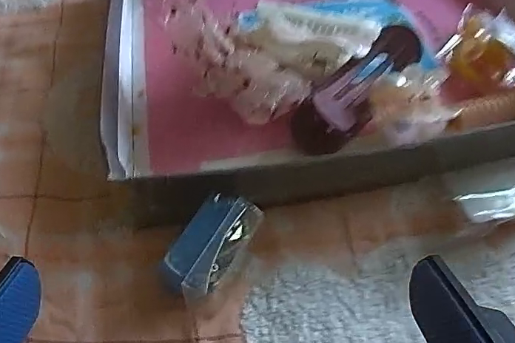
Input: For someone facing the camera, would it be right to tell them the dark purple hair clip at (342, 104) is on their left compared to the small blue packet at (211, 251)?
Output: yes
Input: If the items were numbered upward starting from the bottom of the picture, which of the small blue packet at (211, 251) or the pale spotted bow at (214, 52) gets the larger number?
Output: the pale spotted bow
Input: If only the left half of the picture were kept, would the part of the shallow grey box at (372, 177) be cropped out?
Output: yes
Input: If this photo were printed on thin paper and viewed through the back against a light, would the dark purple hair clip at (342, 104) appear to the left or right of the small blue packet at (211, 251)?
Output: left
